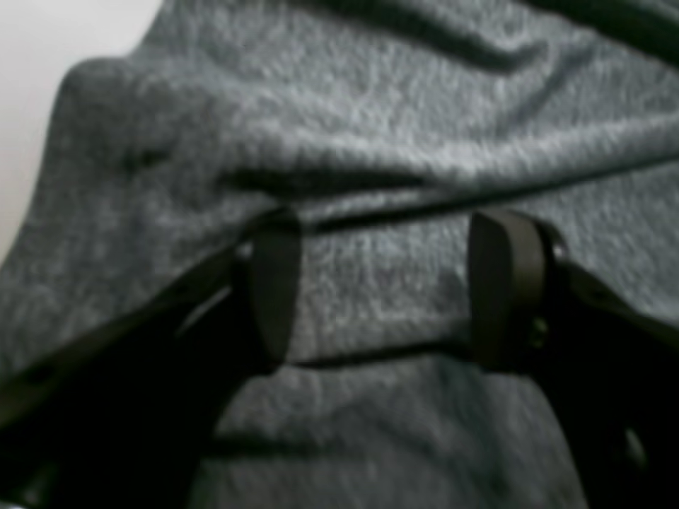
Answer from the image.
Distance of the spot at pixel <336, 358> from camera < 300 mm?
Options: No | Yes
Yes
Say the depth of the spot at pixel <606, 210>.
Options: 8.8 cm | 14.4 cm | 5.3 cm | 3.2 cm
14.4 cm
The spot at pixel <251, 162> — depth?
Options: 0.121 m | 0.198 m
0.121 m
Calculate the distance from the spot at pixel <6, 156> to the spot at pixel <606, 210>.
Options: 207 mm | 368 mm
207 mm
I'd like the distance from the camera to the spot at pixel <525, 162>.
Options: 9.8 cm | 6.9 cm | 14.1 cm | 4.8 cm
14.1 cm
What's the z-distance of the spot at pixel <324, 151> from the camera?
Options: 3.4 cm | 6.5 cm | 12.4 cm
12.4 cm
